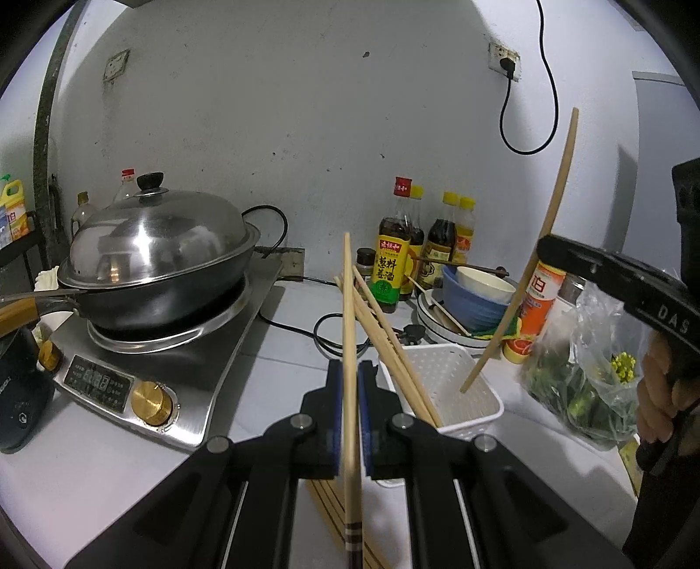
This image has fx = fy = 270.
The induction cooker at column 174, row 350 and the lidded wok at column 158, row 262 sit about 10.3cm from each other.
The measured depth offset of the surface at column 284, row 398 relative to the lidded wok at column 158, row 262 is 9.5cm.
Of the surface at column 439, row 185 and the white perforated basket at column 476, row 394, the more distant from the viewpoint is the surface at column 439, row 185.
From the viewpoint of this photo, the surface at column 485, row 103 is 43.0cm away.
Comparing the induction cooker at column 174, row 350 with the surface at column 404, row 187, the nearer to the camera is the induction cooker at column 174, row 350.
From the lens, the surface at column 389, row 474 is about 6.7cm away.
